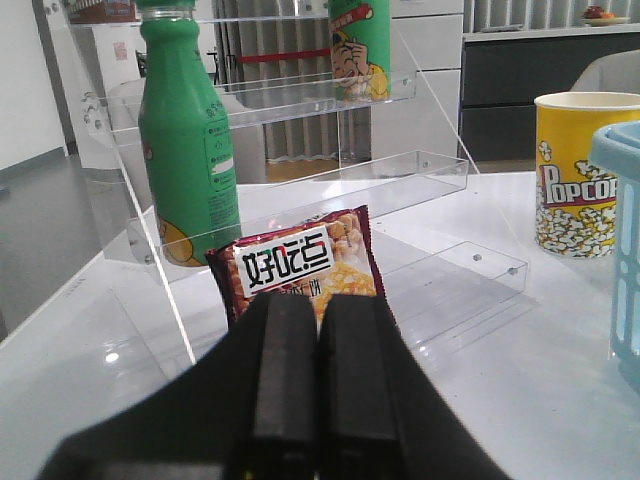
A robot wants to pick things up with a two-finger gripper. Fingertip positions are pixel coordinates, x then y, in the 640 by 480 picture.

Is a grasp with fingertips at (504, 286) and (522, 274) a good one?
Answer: Yes

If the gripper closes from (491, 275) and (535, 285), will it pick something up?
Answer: Yes

